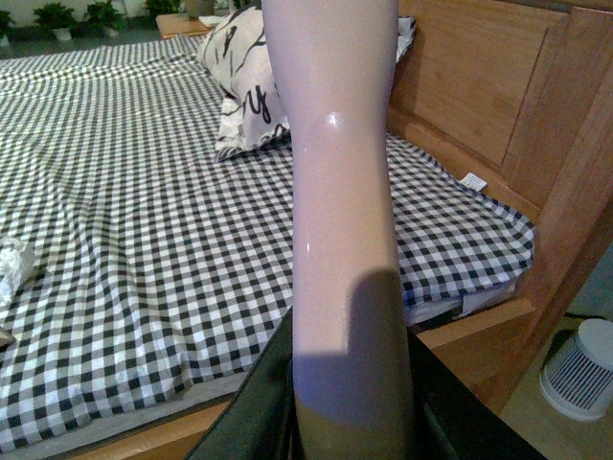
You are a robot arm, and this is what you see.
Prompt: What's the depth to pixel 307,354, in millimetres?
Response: 73

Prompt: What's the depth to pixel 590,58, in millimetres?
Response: 398

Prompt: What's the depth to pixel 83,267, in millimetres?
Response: 474

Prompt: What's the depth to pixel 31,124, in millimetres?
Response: 837

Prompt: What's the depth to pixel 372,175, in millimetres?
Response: 85

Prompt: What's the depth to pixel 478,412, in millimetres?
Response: 64

